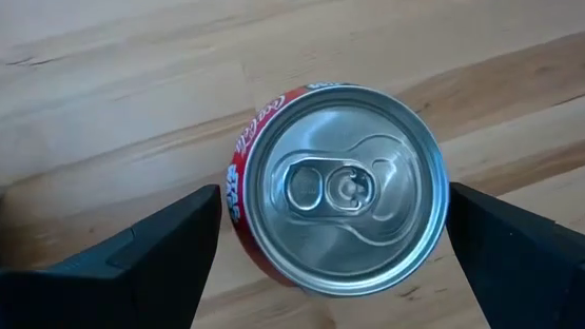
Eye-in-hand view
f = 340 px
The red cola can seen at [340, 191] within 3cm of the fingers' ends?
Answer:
yep
